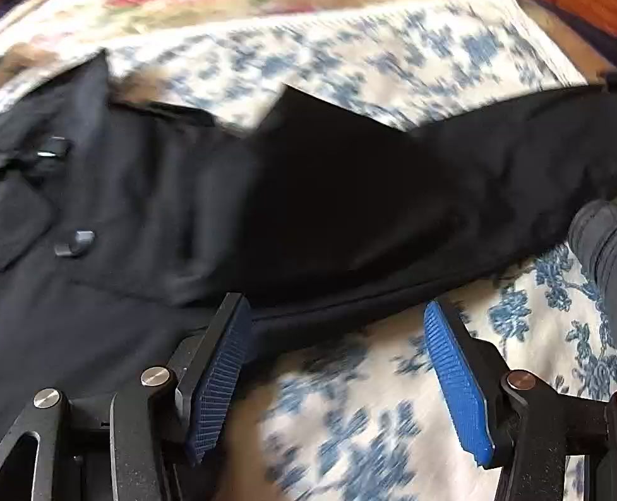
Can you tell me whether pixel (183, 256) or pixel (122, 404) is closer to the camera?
Pixel (122, 404)
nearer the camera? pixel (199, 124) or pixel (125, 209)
Pixel (125, 209)
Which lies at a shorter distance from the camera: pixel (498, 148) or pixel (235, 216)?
Pixel (235, 216)
